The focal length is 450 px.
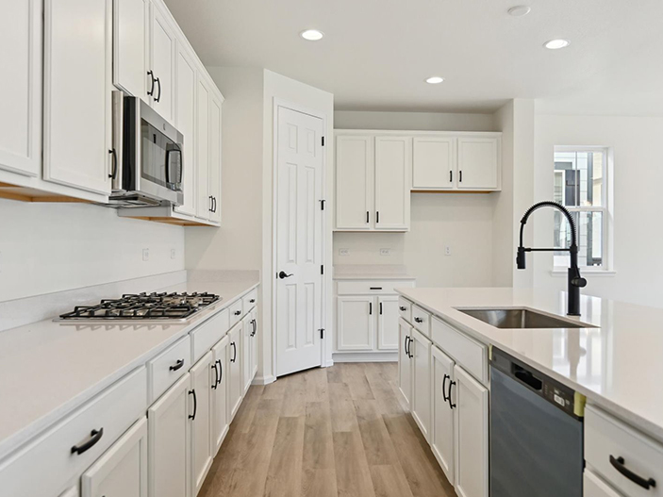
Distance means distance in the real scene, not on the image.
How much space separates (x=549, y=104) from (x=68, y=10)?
4.71m

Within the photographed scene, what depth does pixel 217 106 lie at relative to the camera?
3.65 metres

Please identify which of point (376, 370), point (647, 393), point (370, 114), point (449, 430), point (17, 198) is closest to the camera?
point (647, 393)

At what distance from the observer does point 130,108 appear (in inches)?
71.8

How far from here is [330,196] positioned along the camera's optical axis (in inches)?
171

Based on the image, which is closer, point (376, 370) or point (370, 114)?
point (376, 370)

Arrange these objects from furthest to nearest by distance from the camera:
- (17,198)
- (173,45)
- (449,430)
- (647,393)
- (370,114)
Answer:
(370,114) > (173,45) > (449,430) > (17,198) > (647,393)

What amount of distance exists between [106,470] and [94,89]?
124cm

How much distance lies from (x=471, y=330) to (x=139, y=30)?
6.11 feet

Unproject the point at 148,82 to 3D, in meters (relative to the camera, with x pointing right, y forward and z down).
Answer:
(-0.84, 2.11, -0.76)

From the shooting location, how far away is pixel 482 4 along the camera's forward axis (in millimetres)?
2795

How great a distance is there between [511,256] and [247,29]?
10.8ft

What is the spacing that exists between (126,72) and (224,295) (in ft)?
4.31

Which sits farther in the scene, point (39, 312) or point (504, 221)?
point (504, 221)

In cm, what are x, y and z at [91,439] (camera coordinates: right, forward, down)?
(-51, 97, 40)

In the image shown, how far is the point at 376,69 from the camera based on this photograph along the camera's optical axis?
154 inches

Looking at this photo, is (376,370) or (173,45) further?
(376,370)

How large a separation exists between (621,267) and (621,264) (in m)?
0.03

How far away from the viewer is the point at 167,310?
190 cm

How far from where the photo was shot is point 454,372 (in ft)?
6.32

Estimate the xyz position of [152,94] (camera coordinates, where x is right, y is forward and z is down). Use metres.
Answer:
(-0.84, 2.15, -0.72)

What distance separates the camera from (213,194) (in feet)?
11.4

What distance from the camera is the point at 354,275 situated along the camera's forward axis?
4.73 meters
